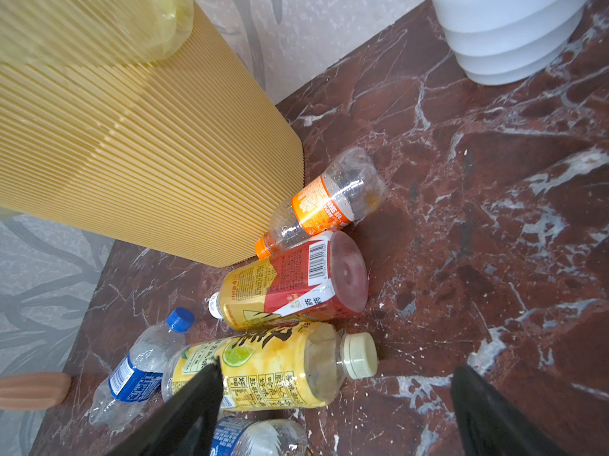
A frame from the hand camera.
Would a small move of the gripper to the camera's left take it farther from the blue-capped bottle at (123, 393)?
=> no
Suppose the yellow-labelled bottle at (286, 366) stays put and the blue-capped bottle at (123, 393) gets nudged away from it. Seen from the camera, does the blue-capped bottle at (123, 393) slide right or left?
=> left
